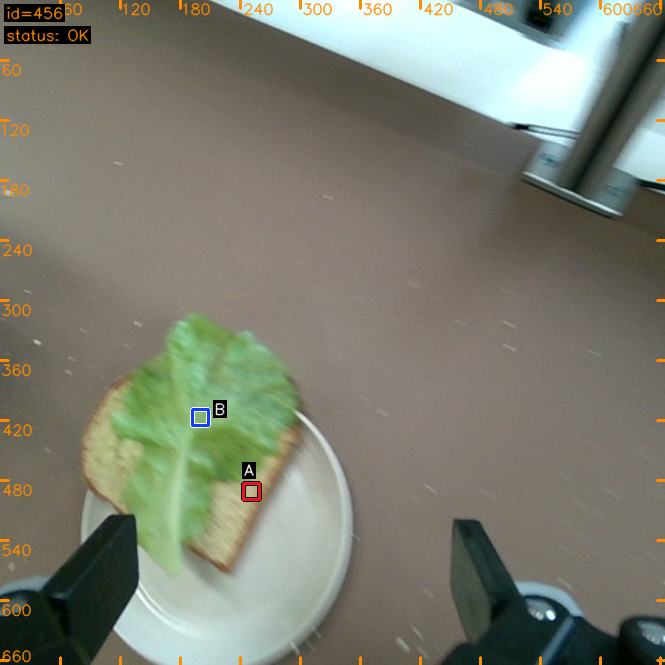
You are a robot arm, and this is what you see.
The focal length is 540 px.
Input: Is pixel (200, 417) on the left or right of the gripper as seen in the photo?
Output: Left.
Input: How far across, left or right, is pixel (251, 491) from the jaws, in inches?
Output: Left: 1.9 inches.
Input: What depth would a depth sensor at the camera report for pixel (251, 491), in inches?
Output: 15.3 inches.
